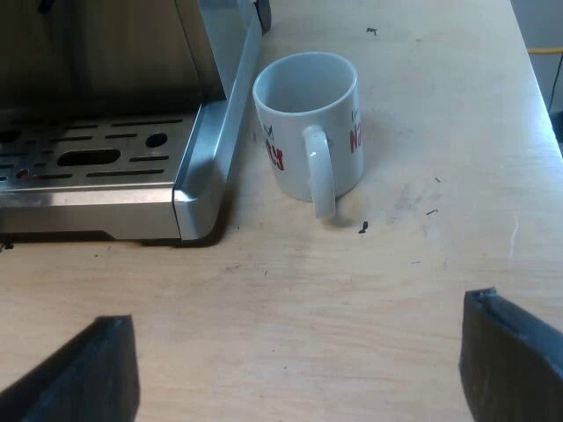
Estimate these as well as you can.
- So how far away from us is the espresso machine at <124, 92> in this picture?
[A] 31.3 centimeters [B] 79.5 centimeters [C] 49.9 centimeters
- C
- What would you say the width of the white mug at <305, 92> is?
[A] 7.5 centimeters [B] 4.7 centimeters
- A
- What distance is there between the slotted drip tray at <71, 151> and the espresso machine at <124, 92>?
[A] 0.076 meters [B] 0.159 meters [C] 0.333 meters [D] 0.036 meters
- A
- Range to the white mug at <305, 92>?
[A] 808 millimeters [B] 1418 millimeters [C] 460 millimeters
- C
